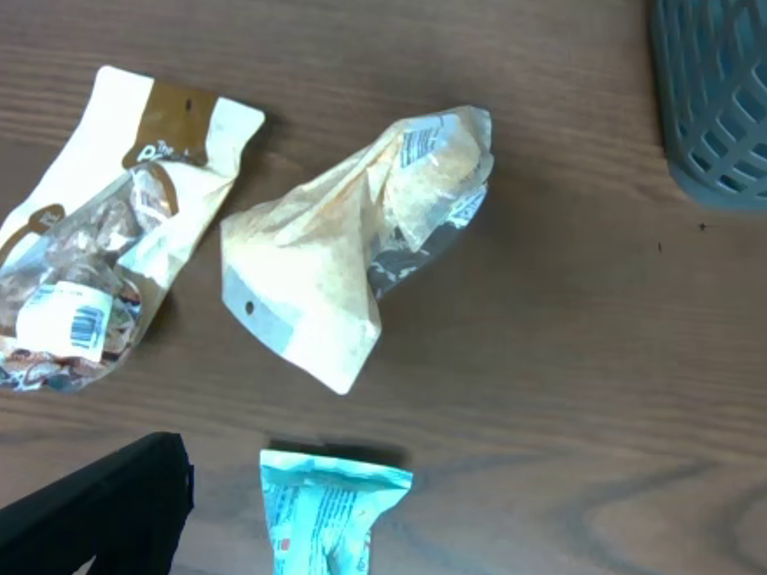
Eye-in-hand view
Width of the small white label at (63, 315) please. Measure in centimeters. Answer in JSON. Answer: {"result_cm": 4.5}
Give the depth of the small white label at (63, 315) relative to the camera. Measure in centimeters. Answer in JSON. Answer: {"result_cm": 30.1}
